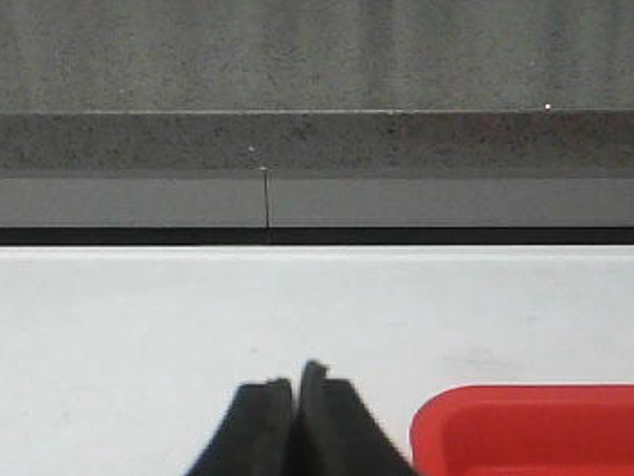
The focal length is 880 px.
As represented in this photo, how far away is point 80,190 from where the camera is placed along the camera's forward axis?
58.4 cm

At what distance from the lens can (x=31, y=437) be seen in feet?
1.432

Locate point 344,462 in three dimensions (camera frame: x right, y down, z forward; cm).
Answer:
(0.3, 2.4, 9.5)

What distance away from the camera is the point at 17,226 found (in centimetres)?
60.1

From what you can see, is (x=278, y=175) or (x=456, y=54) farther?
(x=456, y=54)

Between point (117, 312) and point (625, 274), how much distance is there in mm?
315

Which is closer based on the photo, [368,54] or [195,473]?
[195,473]

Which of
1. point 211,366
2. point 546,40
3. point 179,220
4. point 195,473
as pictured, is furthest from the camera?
point 546,40

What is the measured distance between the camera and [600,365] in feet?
1.582

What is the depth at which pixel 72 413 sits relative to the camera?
0.451 meters

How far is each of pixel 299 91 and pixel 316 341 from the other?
16.8cm

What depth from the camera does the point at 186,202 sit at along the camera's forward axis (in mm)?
589

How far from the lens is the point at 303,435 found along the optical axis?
0.111 meters

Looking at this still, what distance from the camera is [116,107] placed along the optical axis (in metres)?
0.549

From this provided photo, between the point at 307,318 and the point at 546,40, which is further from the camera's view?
the point at 546,40

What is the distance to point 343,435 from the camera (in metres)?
0.102

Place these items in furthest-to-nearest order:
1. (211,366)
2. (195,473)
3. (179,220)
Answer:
(179,220)
(211,366)
(195,473)

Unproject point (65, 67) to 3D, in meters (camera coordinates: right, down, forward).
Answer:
(-0.177, -0.120, 0.617)

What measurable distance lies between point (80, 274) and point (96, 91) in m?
0.120

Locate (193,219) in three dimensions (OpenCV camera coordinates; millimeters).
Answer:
(-84, -13, 597)

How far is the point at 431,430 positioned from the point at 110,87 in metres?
0.322

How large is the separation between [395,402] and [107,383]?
154mm

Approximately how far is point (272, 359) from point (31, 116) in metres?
0.217
